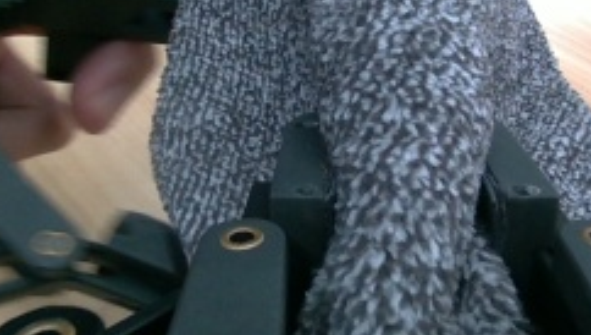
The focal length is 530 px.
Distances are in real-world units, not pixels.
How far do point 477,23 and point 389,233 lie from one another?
0.038 m

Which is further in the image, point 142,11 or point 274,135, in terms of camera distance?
point 142,11

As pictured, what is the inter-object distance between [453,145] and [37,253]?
2.95 inches

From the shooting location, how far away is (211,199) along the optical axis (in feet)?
0.329

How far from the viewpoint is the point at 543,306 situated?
0.070 m

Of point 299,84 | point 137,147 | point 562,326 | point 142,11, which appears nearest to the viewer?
point 562,326

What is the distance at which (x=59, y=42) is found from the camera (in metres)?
0.147

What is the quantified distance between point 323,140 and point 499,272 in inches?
1.27

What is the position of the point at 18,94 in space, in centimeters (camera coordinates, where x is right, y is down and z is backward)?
(-8.4, -2.3, -17.0)

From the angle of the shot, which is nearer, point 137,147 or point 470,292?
point 470,292

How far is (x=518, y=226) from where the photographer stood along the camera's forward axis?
2.80 inches

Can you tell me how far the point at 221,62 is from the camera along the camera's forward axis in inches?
4.20

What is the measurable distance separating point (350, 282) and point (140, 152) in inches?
9.09

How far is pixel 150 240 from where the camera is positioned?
0.359 ft

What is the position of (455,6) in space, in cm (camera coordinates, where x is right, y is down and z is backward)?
(2.5, -2.5, -8.0)

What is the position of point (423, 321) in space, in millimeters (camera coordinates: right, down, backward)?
(15, 18, -61)

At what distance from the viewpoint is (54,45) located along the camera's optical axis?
0.148 m

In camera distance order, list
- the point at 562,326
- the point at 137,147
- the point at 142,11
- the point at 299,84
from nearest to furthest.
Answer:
the point at 562,326 < the point at 299,84 < the point at 142,11 < the point at 137,147

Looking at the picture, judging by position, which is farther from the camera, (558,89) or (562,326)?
(558,89)

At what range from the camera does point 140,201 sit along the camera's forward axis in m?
0.257

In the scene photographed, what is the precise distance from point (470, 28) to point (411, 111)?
1.8 centimetres

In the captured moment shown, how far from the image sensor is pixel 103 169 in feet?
0.887

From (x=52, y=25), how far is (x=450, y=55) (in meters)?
0.106
